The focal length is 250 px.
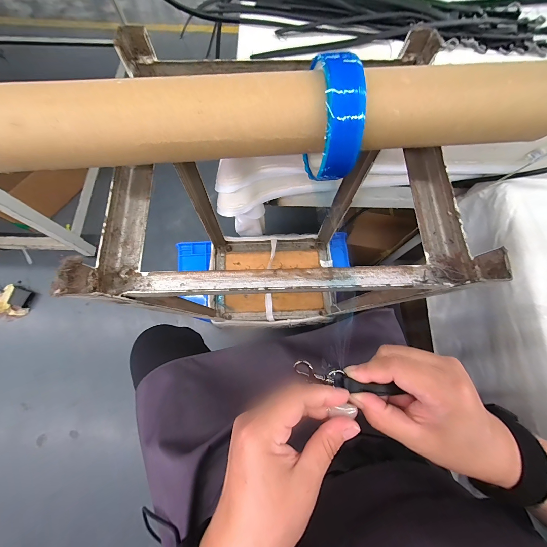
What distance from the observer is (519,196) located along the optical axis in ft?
1.542

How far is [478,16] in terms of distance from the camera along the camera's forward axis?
1.369ft

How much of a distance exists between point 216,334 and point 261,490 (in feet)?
1.672

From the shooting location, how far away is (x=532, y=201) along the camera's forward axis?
0.470 metres

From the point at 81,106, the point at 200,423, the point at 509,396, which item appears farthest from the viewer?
the point at 509,396

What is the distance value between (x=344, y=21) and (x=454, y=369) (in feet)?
1.767

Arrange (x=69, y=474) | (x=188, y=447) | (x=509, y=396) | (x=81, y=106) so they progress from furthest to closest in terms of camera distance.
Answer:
(x=69, y=474)
(x=509, y=396)
(x=188, y=447)
(x=81, y=106)

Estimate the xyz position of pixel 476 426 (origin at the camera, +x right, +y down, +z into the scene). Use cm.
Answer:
(14.0, 10.5, 16.9)

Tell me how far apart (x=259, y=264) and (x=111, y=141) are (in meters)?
0.537

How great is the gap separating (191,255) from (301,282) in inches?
22.67

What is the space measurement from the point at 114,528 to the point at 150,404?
934 millimetres

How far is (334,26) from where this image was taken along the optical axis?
0.404 m

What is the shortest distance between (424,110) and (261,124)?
0.420 feet

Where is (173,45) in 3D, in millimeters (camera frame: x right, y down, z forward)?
(-212, -481, 519)

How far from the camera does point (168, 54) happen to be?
1.731 feet

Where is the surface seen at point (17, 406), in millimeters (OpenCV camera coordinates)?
(-993, 515, 952)

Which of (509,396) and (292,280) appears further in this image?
(509,396)

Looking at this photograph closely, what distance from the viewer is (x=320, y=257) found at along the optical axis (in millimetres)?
724

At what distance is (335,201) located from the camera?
541 mm

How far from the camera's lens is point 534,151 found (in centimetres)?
41.8

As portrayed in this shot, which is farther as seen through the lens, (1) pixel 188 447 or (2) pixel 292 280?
(1) pixel 188 447

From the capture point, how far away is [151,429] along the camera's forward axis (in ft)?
1.267

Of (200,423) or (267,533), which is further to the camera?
(200,423)
